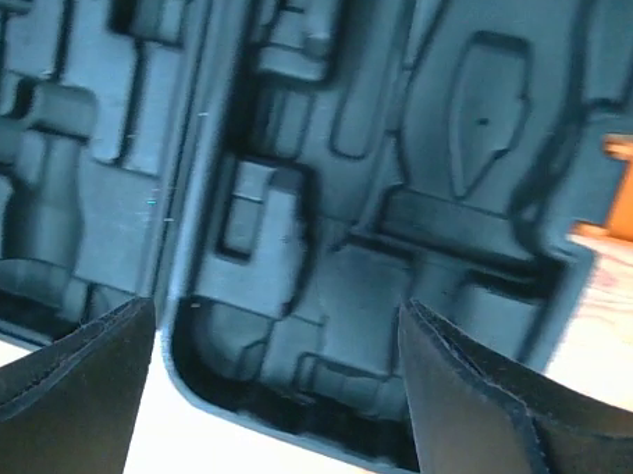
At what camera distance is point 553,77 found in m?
0.195

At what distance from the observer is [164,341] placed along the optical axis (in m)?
0.221

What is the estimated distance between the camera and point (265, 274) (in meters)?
0.216

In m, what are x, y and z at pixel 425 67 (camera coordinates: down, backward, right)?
(-0.064, -0.207, 0.041)

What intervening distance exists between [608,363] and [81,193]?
232 millimetres

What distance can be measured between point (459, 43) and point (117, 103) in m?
0.135

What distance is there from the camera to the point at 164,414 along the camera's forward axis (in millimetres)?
263

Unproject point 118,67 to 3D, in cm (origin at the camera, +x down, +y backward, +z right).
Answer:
(-6.8, -21.4, -7.9)

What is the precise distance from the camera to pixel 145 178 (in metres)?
0.223

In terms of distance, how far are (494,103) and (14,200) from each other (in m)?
0.204

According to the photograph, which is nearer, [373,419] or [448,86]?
[448,86]

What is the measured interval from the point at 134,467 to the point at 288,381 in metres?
0.106

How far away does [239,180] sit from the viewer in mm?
217

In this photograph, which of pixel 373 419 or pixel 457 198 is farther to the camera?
pixel 373 419

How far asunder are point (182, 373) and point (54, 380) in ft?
0.469

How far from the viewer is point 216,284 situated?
0.220 metres

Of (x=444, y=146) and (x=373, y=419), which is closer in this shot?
(x=444, y=146)

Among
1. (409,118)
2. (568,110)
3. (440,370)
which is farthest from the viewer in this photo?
(409,118)

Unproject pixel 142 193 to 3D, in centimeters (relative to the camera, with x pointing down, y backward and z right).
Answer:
(-1.8, -22.4, -7.3)

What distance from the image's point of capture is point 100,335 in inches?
4.40

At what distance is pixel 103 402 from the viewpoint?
10.9cm

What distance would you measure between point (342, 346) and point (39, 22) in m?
0.180

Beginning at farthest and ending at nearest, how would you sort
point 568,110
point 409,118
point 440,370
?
point 409,118 > point 568,110 > point 440,370
